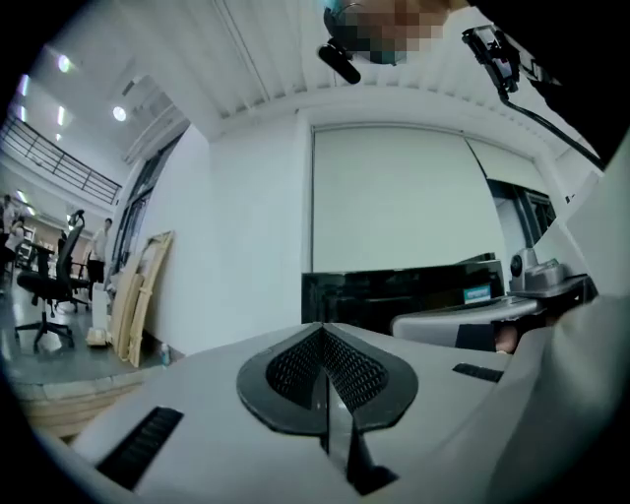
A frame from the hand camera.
<question>Estimate how far pixel (356, 261) lies from pixel (276, 305) in the physical scene. In m, please. Answer in JSON.</question>
<answer>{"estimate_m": 0.56}</answer>
<question>Give me the range from the camera to pixel (220, 125). In m, please. Answer in JSON.</question>
<answer>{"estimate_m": 1.27}</answer>
<question>Please tell me the depth of pixel (356, 261) as seen from the camera. In m, please. Answer in JSON.</question>
<answer>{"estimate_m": 0.94}</answer>
